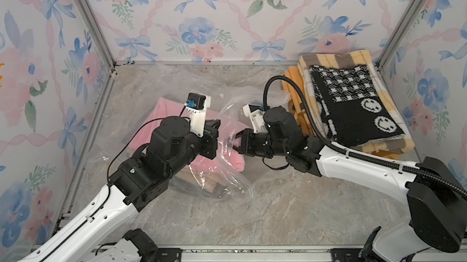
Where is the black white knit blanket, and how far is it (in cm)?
(327, 80), 100.9 cm
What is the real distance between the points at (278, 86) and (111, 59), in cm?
73.0
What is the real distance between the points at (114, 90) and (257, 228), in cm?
76.8
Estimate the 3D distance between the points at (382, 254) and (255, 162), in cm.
42.9
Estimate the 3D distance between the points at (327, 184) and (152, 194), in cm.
60.7
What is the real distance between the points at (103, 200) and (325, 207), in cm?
65.4
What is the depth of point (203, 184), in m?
0.779
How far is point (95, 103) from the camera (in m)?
1.156
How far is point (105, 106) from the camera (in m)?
1.120
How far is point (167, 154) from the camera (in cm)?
52.1
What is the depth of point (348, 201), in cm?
87.2
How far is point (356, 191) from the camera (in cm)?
88.7
